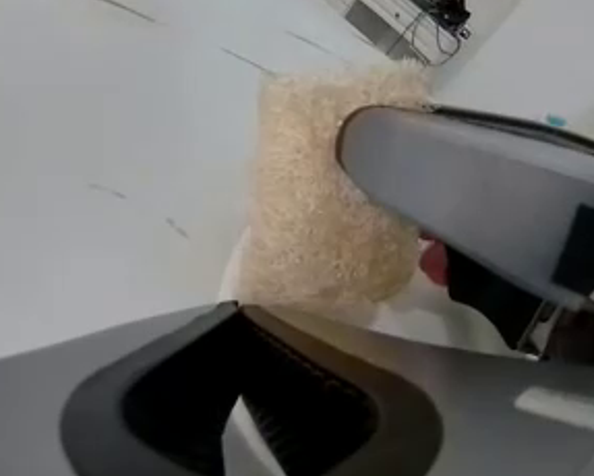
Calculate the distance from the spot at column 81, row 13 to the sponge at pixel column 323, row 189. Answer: 21.7cm
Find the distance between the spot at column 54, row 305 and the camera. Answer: 8.9cm
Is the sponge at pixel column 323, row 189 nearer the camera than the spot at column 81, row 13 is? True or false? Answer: true
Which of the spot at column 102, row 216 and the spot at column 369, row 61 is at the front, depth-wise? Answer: the spot at column 102, row 216
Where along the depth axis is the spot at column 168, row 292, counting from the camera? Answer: 11.5cm
